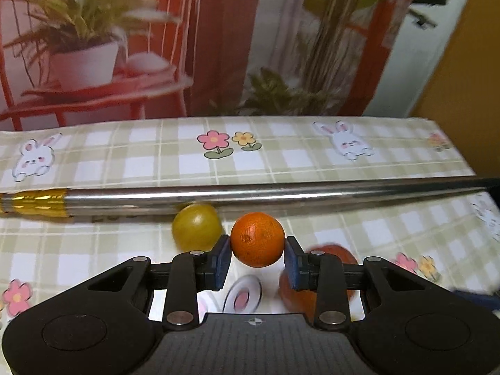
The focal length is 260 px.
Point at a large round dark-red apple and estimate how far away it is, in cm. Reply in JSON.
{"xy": [296, 301], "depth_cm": 18.0}
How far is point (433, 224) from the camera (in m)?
0.30
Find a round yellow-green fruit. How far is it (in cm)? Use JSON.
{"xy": [196, 226], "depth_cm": 20.4}
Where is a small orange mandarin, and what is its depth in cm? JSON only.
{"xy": [256, 235], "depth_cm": 14.0}
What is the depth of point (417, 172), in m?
0.37
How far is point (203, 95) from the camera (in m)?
0.54
